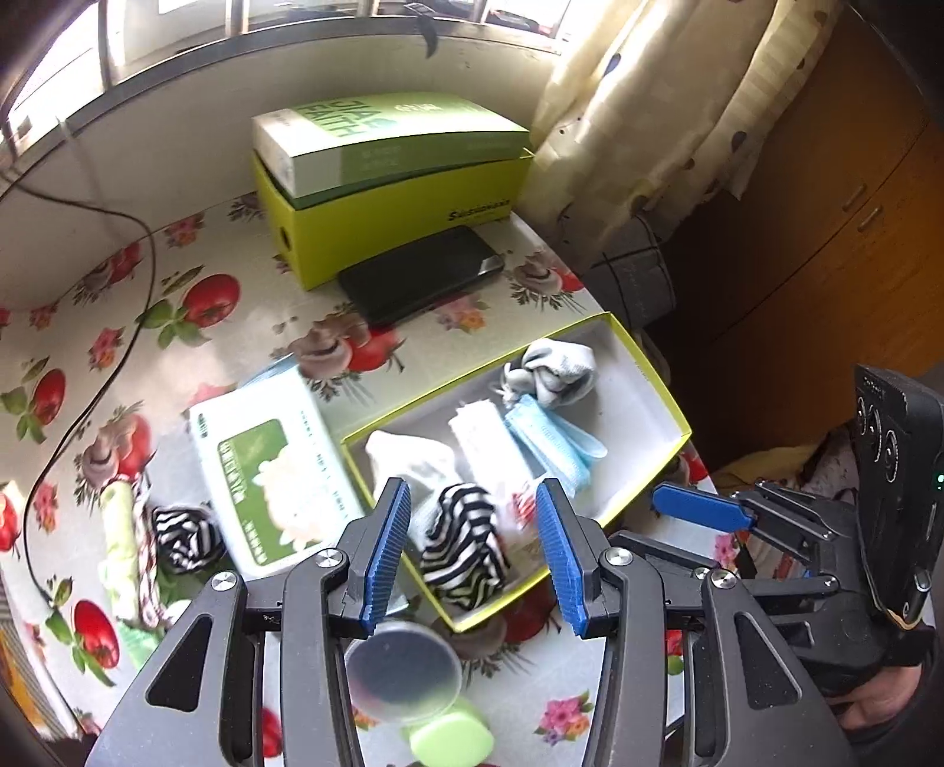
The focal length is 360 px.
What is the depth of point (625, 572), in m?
0.071
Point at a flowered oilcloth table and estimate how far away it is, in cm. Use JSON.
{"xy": [195, 283], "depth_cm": 28.6}
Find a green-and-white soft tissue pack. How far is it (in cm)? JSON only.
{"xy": [275, 472], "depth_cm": 18.5}
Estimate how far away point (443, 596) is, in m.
0.224
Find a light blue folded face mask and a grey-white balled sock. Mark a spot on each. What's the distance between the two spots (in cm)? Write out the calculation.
Light blue folded face mask: pixel (552, 446), depth ≈ 26.1 cm
Grey-white balled sock: pixel (555, 369), depth ≈ 26.3 cm
Difference across the image ≈ 5.7 cm
Depth difference = 26.3 - 26.1 = 0.2 cm
Distance = √(difference across the image² + depth difference²) = √(5.7² + 0.2²) = 5.7 cm
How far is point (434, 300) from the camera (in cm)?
33.8
